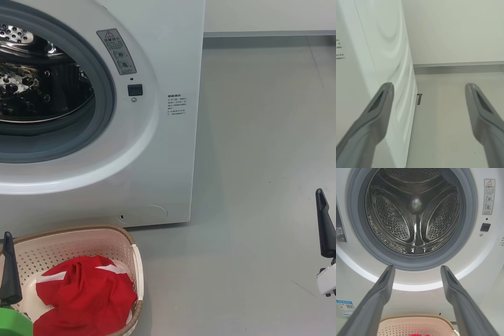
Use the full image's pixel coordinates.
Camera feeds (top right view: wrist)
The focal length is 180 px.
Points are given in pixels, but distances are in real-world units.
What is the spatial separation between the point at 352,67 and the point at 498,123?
0.28m

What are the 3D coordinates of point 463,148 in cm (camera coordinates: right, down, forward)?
(14.2, 21.3, 59.8)

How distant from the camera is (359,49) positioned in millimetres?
308

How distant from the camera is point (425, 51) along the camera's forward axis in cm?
90.4

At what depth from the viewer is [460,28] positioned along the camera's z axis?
821 mm

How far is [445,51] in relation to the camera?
0.89m

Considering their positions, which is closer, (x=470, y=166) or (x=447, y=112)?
(x=470, y=166)

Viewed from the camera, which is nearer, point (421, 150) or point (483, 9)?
point (421, 150)

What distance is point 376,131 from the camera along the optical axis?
8.3 centimetres

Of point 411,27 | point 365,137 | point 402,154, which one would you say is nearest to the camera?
point 365,137

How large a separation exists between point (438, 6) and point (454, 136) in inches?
20.99

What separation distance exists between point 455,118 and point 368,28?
0.50m

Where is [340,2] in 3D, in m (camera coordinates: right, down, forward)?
(-0.115, -0.117, 0.260)

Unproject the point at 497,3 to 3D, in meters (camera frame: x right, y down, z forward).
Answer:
(0.317, -0.335, 0.747)

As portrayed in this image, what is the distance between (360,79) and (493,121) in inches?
10.95

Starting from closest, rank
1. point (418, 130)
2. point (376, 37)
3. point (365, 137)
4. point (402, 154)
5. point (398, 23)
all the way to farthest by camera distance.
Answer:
point (365, 137), point (376, 37), point (402, 154), point (398, 23), point (418, 130)

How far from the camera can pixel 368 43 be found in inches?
13.67

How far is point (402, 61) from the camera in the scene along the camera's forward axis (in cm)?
62.7

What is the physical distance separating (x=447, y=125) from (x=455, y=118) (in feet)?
0.17

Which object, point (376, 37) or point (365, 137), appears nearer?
point (365, 137)

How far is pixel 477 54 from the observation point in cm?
88.4

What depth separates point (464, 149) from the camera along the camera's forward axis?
59.5 cm

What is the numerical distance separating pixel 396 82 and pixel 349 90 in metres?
0.20
